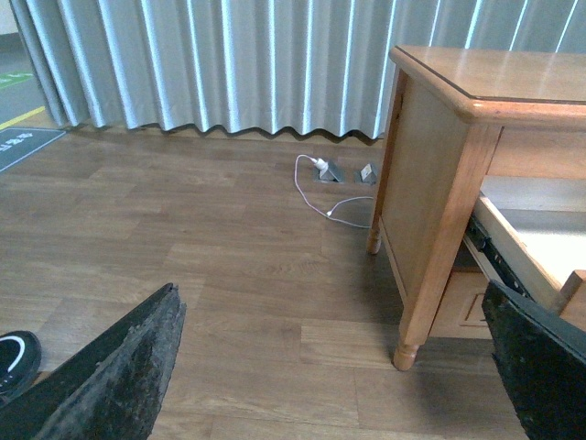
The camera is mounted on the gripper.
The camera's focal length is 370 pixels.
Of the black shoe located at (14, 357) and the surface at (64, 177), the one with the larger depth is the surface at (64, 177).
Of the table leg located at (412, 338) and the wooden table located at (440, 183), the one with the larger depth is the table leg.
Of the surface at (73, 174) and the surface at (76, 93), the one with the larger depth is the surface at (76, 93).
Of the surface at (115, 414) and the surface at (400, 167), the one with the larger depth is the surface at (400, 167).
